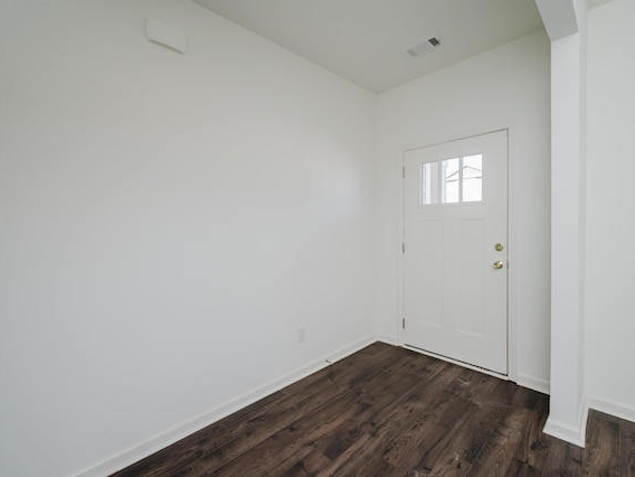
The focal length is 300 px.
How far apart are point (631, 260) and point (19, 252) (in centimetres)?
359

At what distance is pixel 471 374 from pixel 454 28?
2872 millimetres

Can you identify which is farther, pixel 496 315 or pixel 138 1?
pixel 496 315

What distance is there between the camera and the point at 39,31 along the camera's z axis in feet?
4.64

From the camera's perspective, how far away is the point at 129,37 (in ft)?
5.53

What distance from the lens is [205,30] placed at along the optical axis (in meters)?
2.03

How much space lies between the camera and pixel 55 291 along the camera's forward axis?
1.47 m

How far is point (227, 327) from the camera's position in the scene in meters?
2.16

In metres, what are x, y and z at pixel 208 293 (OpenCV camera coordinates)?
(-0.76, 0.38, 2.06)

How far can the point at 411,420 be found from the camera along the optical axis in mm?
2079

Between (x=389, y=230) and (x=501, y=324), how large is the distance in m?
1.39

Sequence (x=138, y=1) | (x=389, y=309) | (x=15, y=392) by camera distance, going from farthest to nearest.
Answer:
(x=389, y=309)
(x=138, y=1)
(x=15, y=392)

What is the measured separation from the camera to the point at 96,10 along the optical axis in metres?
1.57

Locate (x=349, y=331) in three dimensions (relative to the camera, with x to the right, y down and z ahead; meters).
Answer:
(0.33, 0.99, 3.19)

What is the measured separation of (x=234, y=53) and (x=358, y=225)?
1.96 meters

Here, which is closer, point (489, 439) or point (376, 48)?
point (489, 439)

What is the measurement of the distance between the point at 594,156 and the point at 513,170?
0.49 m

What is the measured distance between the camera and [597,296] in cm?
221

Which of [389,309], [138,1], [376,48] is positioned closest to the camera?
[138,1]

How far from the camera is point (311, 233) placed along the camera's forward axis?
278cm

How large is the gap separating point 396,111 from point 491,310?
7.35 ft

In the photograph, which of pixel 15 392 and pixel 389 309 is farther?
pixel 389 309

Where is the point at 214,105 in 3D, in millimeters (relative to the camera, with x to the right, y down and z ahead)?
(-726, -926, 2080)
